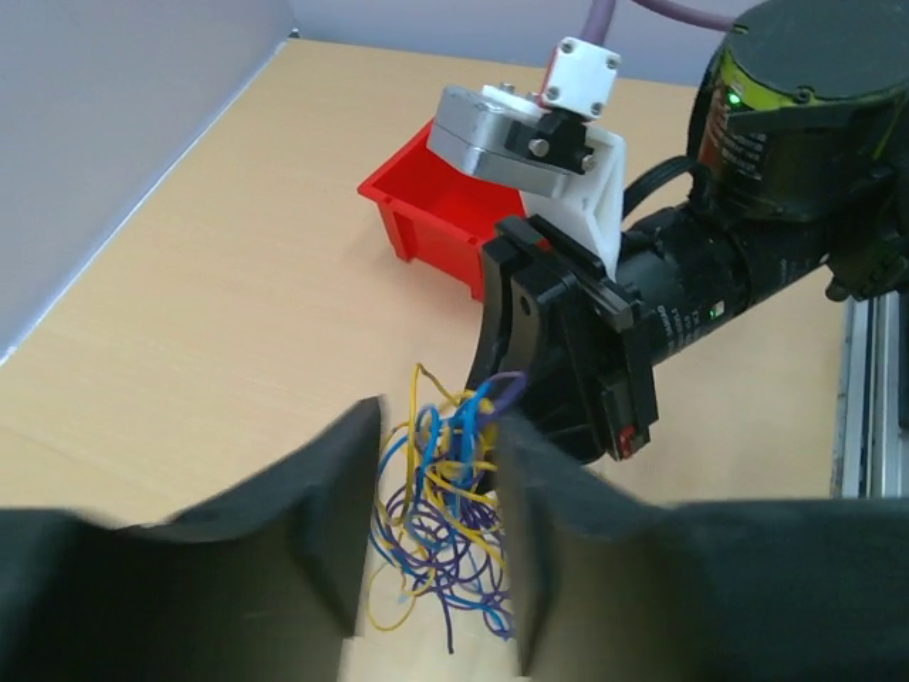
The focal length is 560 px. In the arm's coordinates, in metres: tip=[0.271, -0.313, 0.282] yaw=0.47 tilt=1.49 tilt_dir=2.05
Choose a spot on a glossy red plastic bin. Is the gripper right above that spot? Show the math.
Glossy red plastic bin: pixel (433, 191)
Going straight down, the gripper lands at: (502, 597)
Offset right in the picture ≈ -0.048 m
Offset up in the picture ≈ 0.365 m
Picture right, in the arm's axes = (cos(yaw), sin(yaw)) = (cos(0.47), sin(0.47)) = (0.892, 0.453)
Picture up, in the arm's axes = (-sin(yaw), cos(yaw)) = (-0.453, 0.892)
Move = offset right × picture right + offset up × picture up = -0.048 × (0.892, 0.453) + 0.365 × (-0.453, 0.892) = (-0.208, 0.304) m
Target = tip + move = (0.271, -0.313) + (-0.208, 0.304) = (0.063, -0.009) m
Distance to move = √((-0.208)² + 0.304²) = 0.368 m
Lined up (within 0.02 m)? 0.368 ≥ 0.02, so no
